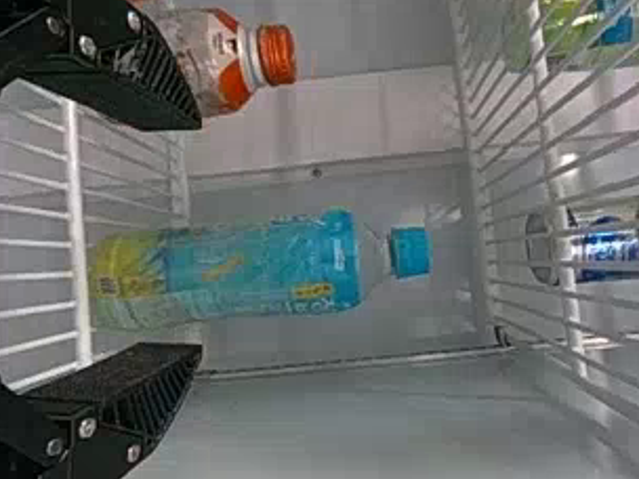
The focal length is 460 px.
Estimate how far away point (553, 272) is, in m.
0.280
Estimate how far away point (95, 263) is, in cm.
27.1
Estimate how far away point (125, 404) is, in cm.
12.8
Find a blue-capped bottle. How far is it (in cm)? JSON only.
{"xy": [295, 263], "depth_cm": 26.0}
